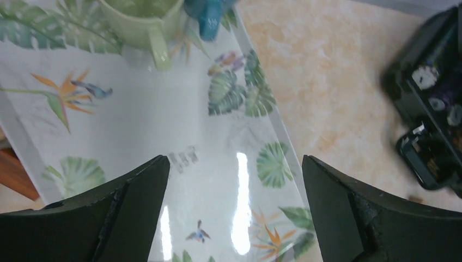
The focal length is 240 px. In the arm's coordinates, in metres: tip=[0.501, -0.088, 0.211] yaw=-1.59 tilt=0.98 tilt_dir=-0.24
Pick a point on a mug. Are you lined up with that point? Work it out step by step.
Mug: pixel (143, 20)
Going straight down, the gripper lands at: (193, 154)
Gap right in the picture ≈ -0.062 m
Gap up in the picture ≈ 0.127 m
Picture right, in the arm's axes = (cos(yaw), sin(yaw)) = (cos(-1.59), sin(-1.59)) = (-0.019, -1.000)
Picture up, in the arm's axes = (-sin(yaw), cos(yaw)) = (1.000, -0.019)
Move = gap right × picture right + gap up × picture up = -0.062 × (-0.019, -1.000) + 0.127 × (1.000, -0.019) = (0.128, 0.060) m
New position = tip + move = (0.501, -0.088) + (0.128, 0.060) = (0.629, -0.028) m
Distance to move = √(0.128² + 0.060²) = 0.141 m
Lined up (within 0.02 m)? 0.141 ≥ 0.02, so no
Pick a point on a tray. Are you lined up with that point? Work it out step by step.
Tray: pixel (98, 113)
Going straight down, the gripper lands at: (193, 154)
Gap right in the picture ≈ -0.116 m
Gap up in the picture ≈ 0.050 m
Picture right, in the arm's axes = (cos(yaw), sin(yaw)) = (cos(-1.59), sin(-1.59)) = (-0.019, -1.000)
Picture up, in the arm's axes = (-sin(yaw), cos(yaw)) = (1.000, -0.019)
Move = gap right × picture right + gap up × picture up = -0.116 × (-0.019, -1.000) + 0.050 × (1.000, -0.019) = (0.052, 0.115) m
New position = tip + move = (0.501, -0.088) + (0.052, 0.115) = (0.553, 0.027) m
Distance to move = √(0.052² + 0.115²) = 0.126 m
Lined up (within 0.02 m)? 0.126 ≥ 0.02, so no
